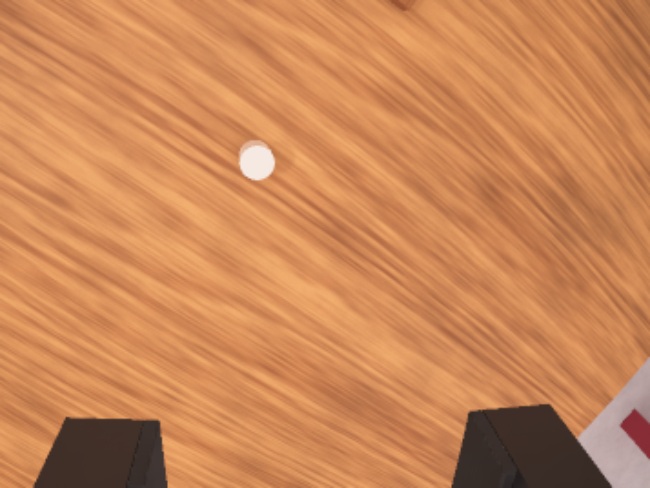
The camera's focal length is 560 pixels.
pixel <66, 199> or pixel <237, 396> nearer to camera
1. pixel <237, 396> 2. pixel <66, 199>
2.

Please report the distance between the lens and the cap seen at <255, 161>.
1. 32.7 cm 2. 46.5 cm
1.

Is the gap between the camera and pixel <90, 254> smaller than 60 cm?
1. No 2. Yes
2.

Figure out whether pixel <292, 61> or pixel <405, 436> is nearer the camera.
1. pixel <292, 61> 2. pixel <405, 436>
1.

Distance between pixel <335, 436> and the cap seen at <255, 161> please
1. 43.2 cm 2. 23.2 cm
2.

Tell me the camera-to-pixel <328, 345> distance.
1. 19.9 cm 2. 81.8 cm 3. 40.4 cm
3.

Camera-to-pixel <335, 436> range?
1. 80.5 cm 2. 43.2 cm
2.

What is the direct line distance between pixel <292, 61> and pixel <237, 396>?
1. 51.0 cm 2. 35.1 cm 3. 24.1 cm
3.

